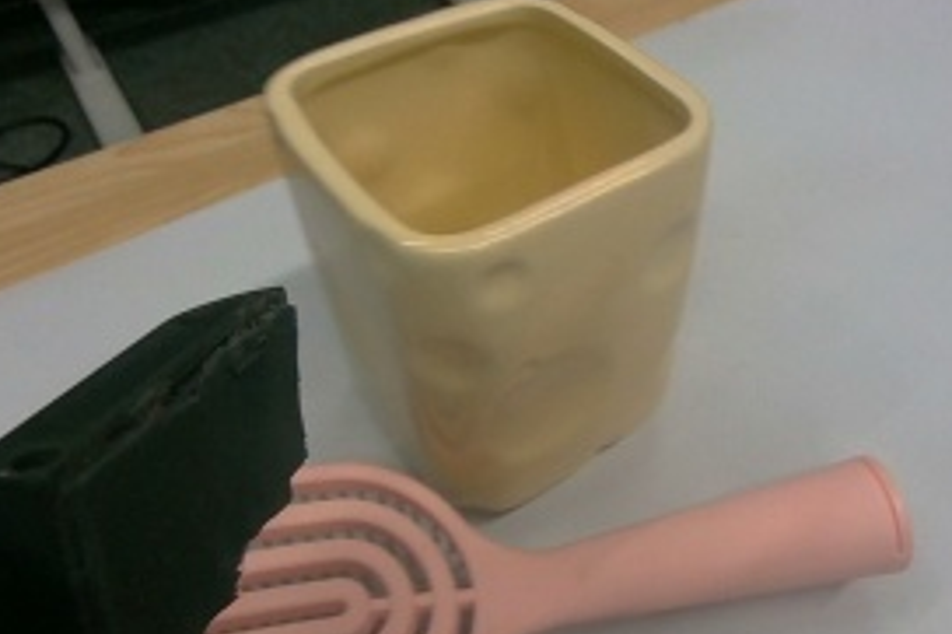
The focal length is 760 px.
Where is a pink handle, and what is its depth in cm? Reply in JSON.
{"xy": [810, 530], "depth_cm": 18.5}
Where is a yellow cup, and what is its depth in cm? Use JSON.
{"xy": [495, 141], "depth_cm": 22.3}
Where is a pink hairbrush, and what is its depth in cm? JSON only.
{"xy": [383, 607], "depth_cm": 17.5}
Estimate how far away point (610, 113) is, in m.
0.199
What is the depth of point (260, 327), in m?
0.080
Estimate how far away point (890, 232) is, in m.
0.308
